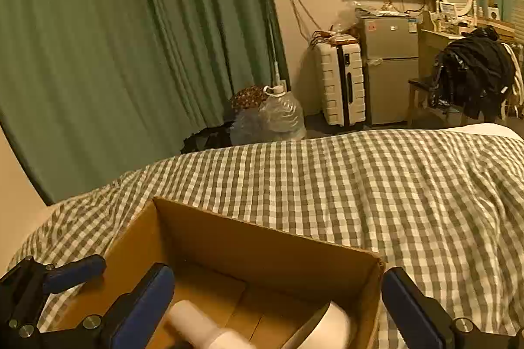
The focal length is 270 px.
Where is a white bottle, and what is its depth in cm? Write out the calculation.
Position in the image: (282, 113)
Opposite edges: (261, 117), (302, 109)
Span in the image = √((302 − 261)² + (117 − 109)²) = 42 px
True span ≈ 25.7 cm
Depth = focal length × true span / span in the image = 270 × 25.7 / 42 = 165.2 cm
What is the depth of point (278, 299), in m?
0.267
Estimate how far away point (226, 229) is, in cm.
22.7
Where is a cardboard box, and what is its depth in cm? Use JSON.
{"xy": [258, 281], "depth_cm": 26.8}
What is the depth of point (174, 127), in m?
1.920
